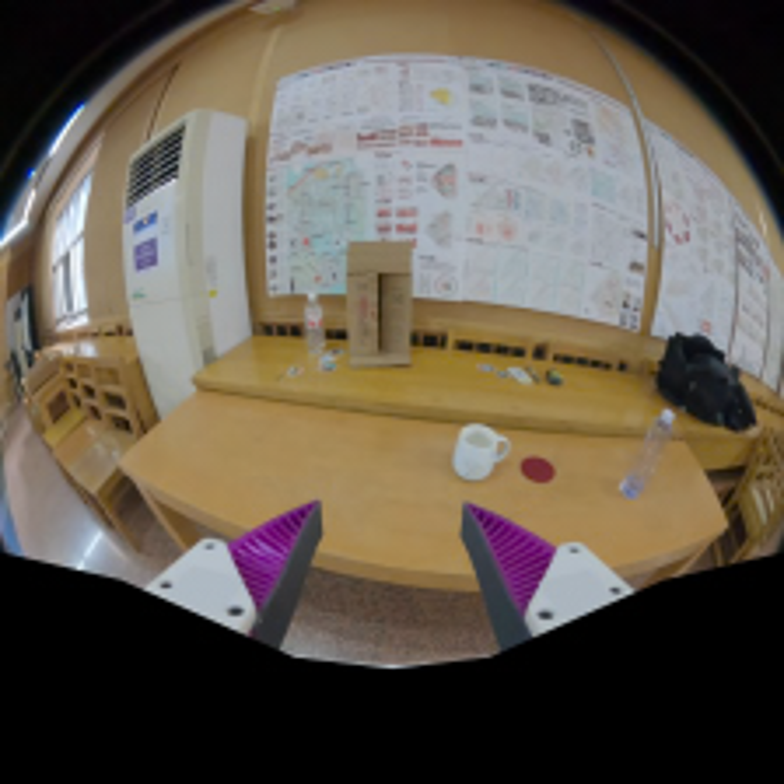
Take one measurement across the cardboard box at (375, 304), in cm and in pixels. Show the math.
Physical size ≈ 21.6 cm
Endpoints: (348, 304), (411, 304)
Size in the image = 411 − 348 = 63 px
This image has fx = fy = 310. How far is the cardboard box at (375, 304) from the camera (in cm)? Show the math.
Distance = focal length × physical size ÷ size in the image = 310 × 21.6 ÷ 63 = 106.3 cm
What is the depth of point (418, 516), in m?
0.549
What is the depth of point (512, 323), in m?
1.141
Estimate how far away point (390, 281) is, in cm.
100.0
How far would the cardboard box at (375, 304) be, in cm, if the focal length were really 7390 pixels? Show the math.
Distance = focal length × physical size ÷ size in the image = 7390 × 21.6 ÷ 63 = 2533.7 cm
